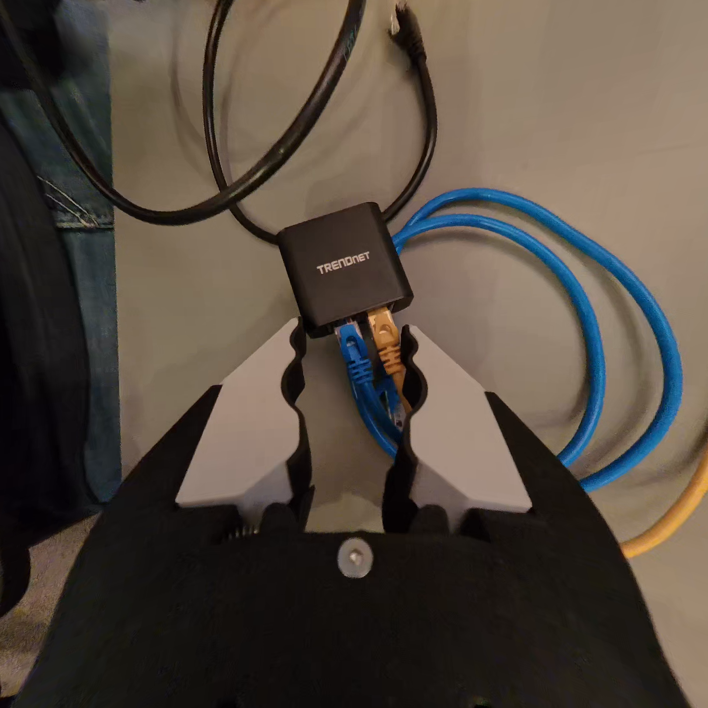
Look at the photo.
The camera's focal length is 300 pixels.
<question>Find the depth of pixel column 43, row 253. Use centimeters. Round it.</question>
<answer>22 centimeters</answer>
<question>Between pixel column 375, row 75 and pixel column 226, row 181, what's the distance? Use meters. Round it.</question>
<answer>0.11 meters</answer>
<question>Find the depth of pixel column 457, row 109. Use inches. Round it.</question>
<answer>7 inches</answer>
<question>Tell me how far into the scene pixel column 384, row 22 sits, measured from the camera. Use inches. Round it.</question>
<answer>7 inches</answer>
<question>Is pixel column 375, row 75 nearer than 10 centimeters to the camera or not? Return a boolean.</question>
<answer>False</answer>
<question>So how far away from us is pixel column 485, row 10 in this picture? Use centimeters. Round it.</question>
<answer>17 centimeters</answer>
